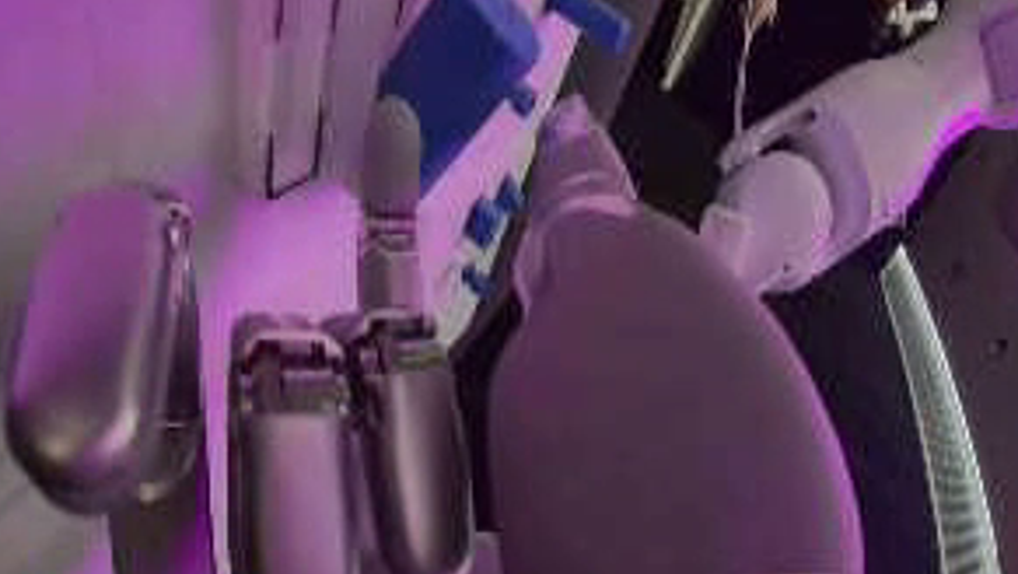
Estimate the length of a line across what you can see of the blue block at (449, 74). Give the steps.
Physical size ≈ 2.9 cm
Edge pixels: (407, 38), (492, 111)
Size in pixels = √((492 − 407)² + (111 − 38)²) = 112 px
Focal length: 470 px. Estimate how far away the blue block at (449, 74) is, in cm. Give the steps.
Depth = focal length × physical size ÷ size in pixels = 470 × 2.9 ÷ 112 = 12.2 cm
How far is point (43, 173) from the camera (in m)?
0.073
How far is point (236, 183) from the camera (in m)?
0.125
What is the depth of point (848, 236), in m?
0.304
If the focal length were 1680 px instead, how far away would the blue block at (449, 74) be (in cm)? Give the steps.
Depth = focal length × physical size ÷ size in pixels = 1680 × 2.9 ÷ 112 = 43.5 cm
